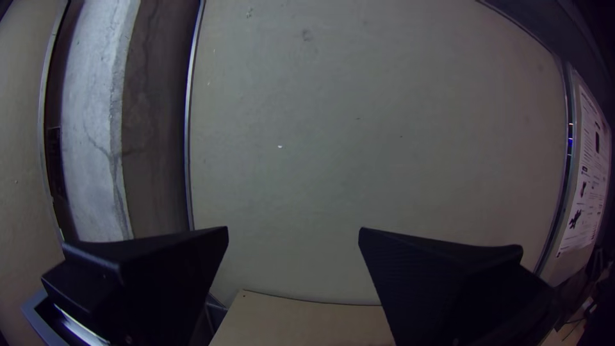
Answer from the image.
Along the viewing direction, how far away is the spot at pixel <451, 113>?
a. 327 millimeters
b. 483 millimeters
b
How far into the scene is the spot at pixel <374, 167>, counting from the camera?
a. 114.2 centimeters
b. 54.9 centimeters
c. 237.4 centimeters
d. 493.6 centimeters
b
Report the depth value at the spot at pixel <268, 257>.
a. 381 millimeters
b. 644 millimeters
b
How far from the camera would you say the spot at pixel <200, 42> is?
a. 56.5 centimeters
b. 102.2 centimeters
a
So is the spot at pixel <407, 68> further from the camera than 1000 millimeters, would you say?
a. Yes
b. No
b
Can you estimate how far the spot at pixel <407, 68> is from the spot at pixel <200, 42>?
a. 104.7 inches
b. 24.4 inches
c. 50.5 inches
b
